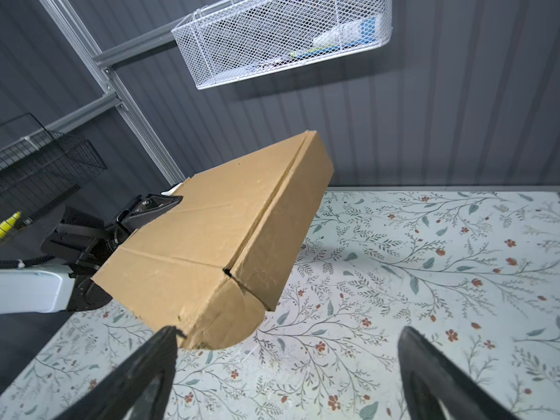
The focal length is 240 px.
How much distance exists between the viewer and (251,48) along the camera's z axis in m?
0.428

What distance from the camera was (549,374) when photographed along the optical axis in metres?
0.303

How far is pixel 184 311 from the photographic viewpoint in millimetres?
158

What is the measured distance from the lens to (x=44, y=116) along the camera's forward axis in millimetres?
634

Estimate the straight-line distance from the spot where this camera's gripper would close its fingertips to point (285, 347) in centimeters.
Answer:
39.1

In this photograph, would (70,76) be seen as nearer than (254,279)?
No

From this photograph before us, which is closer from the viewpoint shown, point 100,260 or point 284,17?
point 284,17

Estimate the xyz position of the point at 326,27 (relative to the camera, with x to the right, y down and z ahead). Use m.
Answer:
(0.074, -0.269, 0.362)

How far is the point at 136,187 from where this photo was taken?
0.860 meters

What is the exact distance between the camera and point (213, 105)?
27.26 inches

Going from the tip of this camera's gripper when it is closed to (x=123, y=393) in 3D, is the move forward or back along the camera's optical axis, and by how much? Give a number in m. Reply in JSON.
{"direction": "back", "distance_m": 0.031}

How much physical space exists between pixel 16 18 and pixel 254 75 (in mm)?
624

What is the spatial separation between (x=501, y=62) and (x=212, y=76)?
0.537 meters

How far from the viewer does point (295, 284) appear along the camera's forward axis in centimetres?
51.9

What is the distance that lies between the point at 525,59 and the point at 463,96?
0.091 m

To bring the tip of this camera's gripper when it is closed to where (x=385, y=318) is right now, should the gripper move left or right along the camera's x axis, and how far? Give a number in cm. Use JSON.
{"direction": "right", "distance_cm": 18.5}

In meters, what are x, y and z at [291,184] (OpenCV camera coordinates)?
(0.010, -0.021, 0.205)

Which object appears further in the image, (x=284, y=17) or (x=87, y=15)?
(x=87, y=15)

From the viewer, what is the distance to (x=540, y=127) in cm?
43.5

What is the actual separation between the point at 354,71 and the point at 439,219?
0.355 meters

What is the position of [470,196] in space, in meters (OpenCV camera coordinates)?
(0.435, -0.029, 0.522)

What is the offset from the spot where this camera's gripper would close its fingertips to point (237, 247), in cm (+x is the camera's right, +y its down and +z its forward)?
(-3.2, -2.3, 7.7)

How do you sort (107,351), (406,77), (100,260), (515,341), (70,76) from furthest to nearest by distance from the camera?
(70,76) > (107,351) > (406,77) > (100,260) > (515,341)

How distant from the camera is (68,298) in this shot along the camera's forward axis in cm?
37.3

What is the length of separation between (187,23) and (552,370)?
2.479ft

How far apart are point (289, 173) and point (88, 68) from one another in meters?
0.842

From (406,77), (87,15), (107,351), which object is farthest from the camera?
(87,15)
